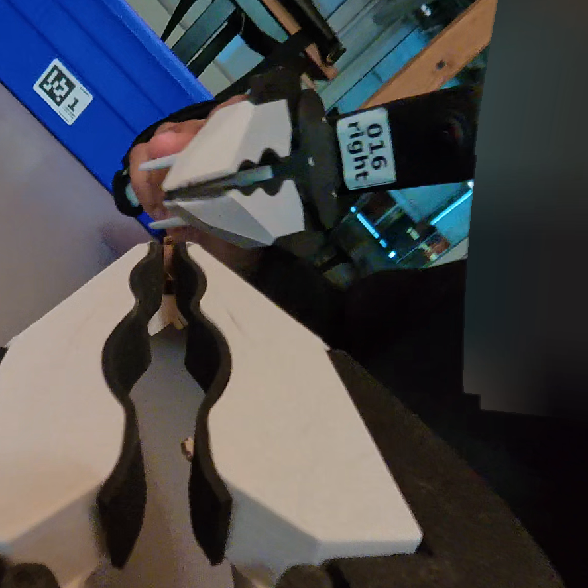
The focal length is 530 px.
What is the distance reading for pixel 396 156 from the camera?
29.6cm

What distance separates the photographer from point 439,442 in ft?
0.28

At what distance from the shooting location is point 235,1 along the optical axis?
157.0cm

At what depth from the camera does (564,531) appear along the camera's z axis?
0.845 feet

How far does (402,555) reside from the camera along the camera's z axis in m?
0.07

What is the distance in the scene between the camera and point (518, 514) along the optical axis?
27.2cm
